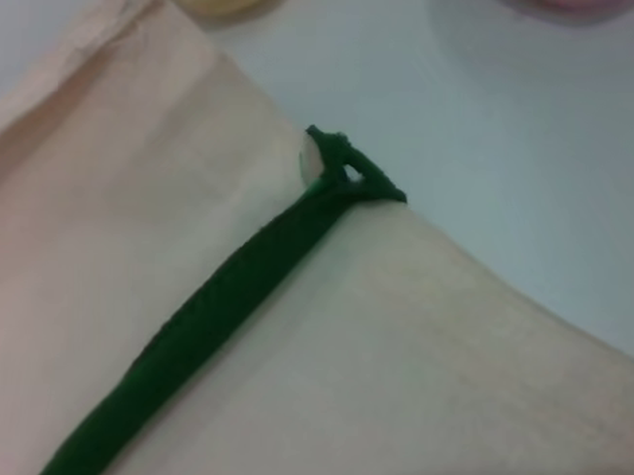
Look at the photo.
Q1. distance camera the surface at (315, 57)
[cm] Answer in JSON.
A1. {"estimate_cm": 28.5}

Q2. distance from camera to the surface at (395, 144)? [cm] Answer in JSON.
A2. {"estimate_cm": 26.1}

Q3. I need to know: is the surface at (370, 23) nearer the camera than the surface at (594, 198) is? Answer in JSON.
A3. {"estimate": false}

